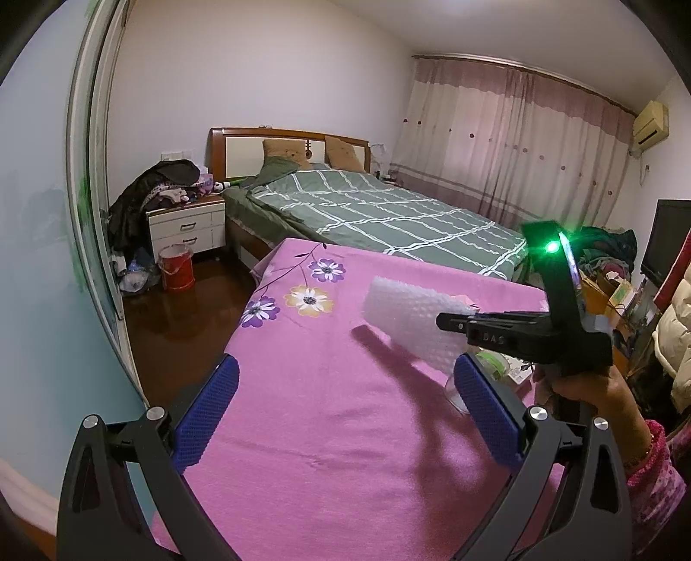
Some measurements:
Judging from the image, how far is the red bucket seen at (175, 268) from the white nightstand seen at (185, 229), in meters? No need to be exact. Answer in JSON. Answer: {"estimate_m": 0.3}
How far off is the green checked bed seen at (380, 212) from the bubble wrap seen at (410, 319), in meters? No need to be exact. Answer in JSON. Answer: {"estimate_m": 1.4}
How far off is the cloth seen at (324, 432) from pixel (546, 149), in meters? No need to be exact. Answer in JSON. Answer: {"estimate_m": 3.3}
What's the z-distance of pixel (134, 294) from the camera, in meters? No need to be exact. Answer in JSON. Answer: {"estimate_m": 1.4}
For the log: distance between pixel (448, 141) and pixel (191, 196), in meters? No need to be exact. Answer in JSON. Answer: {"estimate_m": 2.9}
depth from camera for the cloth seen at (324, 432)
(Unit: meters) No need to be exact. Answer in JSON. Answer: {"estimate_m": 0.2}
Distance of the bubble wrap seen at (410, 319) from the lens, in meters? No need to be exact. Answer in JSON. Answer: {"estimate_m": 0.3}
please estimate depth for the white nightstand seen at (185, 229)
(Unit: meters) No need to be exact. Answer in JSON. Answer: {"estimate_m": 1.5}
